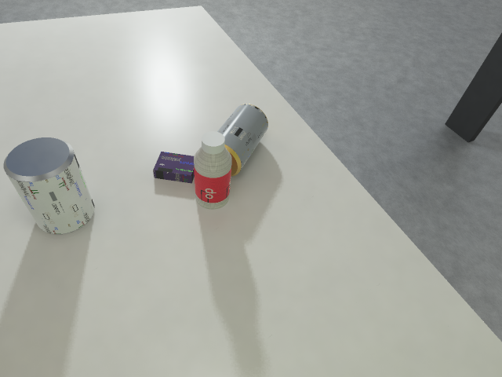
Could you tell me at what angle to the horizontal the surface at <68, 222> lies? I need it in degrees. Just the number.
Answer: 90
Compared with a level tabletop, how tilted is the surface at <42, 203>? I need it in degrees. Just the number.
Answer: 90
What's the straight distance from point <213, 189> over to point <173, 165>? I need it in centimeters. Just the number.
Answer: 9.9
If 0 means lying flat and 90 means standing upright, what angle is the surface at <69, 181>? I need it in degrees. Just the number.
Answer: 90
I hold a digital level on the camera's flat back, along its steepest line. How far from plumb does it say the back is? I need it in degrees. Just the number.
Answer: 48
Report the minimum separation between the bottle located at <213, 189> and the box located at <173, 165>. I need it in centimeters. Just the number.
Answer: 1.5
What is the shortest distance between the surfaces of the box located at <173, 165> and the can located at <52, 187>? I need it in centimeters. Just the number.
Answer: 9.4
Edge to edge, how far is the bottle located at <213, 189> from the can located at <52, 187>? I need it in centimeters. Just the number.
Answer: 14.1
